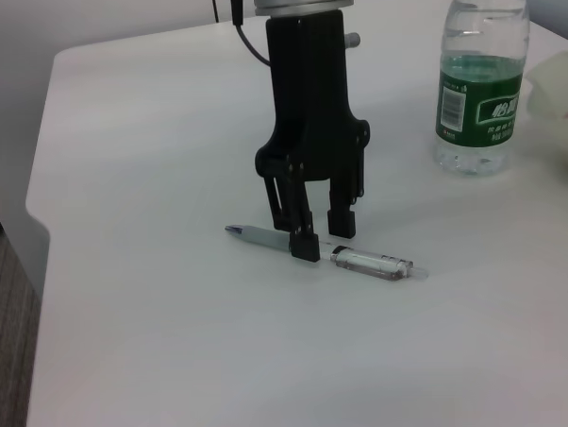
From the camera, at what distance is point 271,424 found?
0.960ft

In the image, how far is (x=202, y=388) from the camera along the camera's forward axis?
31.4 cm

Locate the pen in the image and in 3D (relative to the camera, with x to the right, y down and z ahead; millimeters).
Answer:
[357,260], at (49, 31, 382)

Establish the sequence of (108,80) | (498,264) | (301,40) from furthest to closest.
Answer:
(108,80), (498,264), (301,40)

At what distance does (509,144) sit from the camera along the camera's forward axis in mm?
447

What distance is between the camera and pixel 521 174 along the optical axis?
1.485 feet

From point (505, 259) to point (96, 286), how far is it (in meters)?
0.272

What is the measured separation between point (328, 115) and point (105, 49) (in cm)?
53.5

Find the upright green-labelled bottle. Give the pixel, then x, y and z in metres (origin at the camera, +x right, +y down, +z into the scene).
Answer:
(479, 77), at (0.137, -0.095, 0.402)

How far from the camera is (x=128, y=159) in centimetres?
52.7

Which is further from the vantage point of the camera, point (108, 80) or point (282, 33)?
point (108, 80)

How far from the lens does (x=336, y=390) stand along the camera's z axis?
1.003ft

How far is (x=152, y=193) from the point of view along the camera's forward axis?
0.477 m

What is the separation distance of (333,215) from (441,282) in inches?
3.32

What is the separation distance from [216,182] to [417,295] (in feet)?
0.665

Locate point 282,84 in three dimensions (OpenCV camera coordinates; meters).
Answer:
(-0.001, -0.072, 0.320)

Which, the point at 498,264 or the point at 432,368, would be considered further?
the point at 498,264

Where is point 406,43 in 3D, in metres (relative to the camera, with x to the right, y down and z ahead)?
(0.148, -0.205, 0.695)

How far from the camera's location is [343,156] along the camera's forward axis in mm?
343
